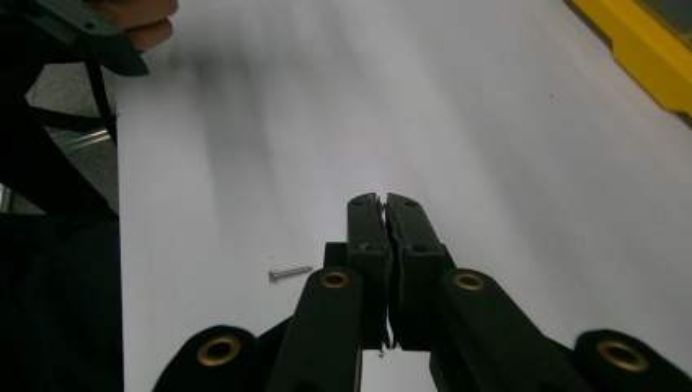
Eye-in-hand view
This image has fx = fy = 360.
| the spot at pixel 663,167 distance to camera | 0.20 m |
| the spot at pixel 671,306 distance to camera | 0.17 m |
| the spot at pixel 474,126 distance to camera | 0.23 m |
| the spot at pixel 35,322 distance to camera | 0.26 m |
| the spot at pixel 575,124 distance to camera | 0.22 m |
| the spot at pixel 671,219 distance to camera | 0.19 m |
